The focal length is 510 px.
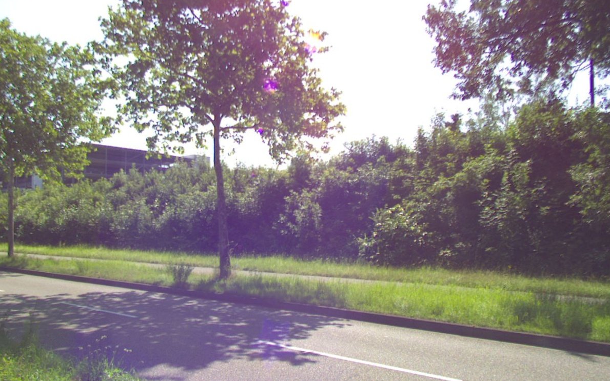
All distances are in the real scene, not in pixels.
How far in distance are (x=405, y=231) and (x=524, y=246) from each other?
4.73m

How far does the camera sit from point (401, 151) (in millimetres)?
31778

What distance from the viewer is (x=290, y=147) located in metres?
17.4

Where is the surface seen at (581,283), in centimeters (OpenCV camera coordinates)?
(834, 281, 1676)

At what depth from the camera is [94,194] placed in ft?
157

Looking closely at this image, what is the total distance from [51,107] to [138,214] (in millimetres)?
11526

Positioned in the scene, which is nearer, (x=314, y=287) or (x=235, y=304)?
(x=235, y=304)

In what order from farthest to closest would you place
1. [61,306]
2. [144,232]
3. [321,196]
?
1. [144,232]
2. [321,196]
3. [61,306]

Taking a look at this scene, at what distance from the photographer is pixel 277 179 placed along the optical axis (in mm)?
30996

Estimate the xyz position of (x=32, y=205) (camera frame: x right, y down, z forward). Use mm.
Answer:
(-28087, 1464, 49807)

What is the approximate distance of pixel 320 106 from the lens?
14.4 m

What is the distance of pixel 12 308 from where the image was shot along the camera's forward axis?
9830 mm

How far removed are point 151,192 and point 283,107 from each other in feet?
92.0

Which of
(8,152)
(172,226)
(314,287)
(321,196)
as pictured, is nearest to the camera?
(314,287)

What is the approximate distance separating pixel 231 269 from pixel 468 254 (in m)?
10.8

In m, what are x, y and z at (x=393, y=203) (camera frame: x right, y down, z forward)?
(4.39, 0.69, 26.83)

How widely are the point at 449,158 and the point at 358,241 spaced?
651 centimetres

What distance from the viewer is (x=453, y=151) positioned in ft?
90.5

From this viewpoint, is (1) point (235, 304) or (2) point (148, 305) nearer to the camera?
(2) point (148, 305)

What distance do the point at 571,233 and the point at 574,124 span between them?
6356 mm

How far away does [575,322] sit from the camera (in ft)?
27.0

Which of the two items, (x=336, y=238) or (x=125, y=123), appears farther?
(x=336, y=238)

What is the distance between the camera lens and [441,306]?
32.2 ft
